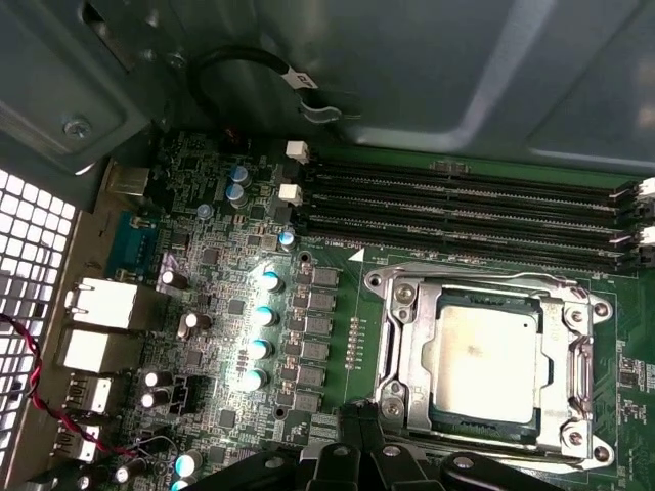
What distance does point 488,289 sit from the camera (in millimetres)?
169

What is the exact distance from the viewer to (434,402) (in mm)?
158

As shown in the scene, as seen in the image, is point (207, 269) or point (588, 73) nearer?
point (588, 73)

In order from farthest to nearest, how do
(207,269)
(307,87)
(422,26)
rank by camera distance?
1. (207,269)
2. (307,87)
3. (422,26)

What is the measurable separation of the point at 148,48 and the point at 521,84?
127 millimetres

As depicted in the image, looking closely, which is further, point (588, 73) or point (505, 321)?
point (505, 321)

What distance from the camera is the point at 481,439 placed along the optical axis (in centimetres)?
15.7

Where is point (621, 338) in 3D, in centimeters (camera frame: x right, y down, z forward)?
(12.2, 3.6, 16.5)

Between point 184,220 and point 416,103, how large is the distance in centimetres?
11.5

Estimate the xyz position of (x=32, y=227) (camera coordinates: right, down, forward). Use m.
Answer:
(-0.098, -0.008, 0.134)

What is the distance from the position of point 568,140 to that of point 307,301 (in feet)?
0.42

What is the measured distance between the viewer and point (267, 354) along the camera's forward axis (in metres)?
0.17

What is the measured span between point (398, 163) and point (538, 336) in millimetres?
95

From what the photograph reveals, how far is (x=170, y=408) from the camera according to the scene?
0.16m

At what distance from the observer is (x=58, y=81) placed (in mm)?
113

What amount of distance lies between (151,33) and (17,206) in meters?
0.07

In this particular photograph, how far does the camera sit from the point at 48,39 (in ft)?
0.34

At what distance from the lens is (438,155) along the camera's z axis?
187mm

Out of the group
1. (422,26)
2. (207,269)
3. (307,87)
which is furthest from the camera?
(207,269)

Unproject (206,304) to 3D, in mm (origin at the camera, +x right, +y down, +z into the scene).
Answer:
(-53, 23, 179)

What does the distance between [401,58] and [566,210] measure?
99mm

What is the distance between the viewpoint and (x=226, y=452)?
16.5 centimetres

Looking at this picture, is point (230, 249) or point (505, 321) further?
point (230, 249)
